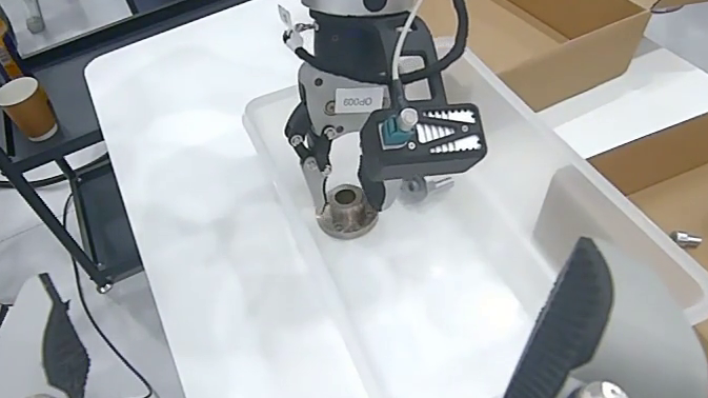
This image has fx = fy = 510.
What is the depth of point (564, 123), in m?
0.506
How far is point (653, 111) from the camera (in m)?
0.503
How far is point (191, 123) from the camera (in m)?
0.554
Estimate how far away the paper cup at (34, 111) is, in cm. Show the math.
Physical size ≈ 11.5 cm
Opposite edges: (7, 82), (54, 132)
Apparent size = √((54 − 7)² + (132 − 82)²) = 69 px
Distance = focal length × physical size ÷ apparent size = 510 × 11.5 ÷ 69 = 85.0 cm
